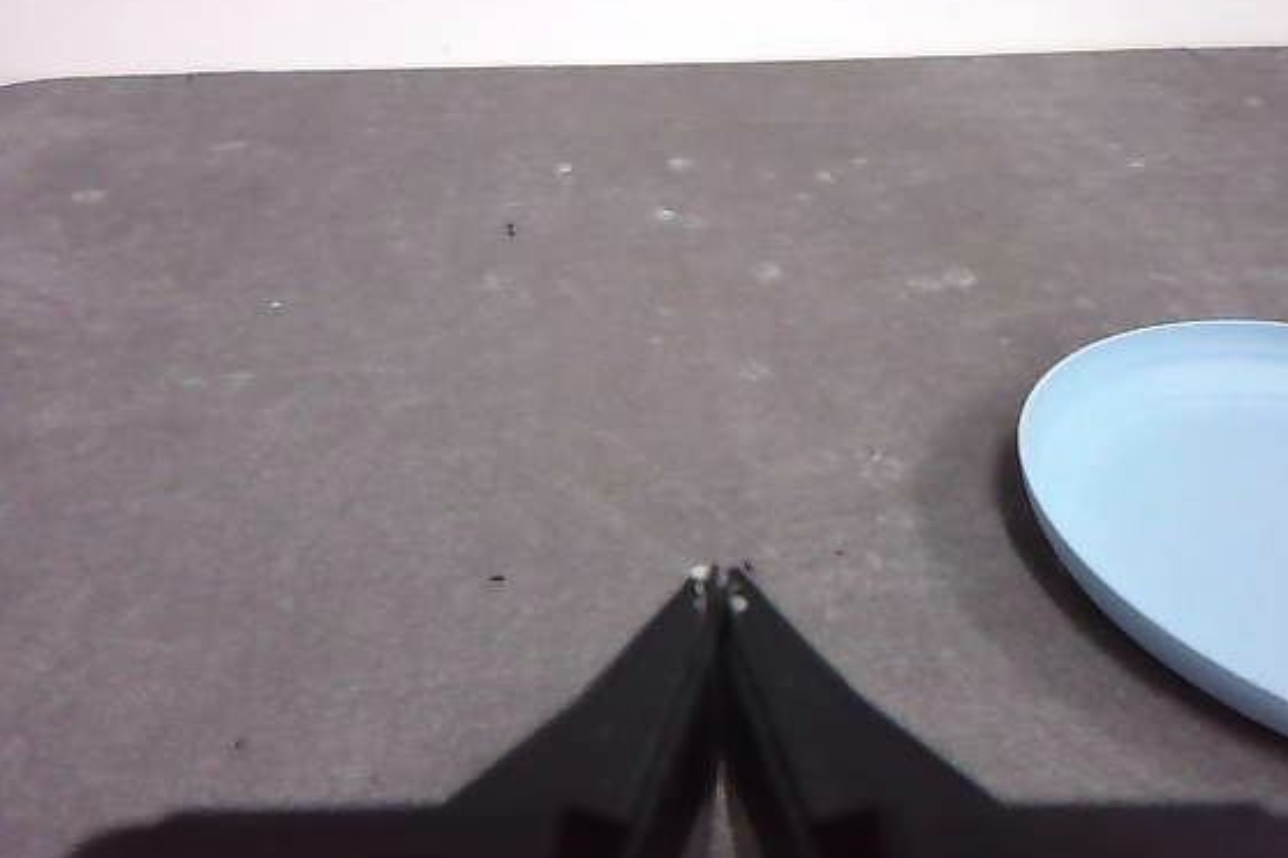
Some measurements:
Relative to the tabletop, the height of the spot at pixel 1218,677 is 2 cm.
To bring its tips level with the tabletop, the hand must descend 12 cm.
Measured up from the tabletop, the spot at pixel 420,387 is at 0 cm.
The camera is 21 cm above the tabletop.
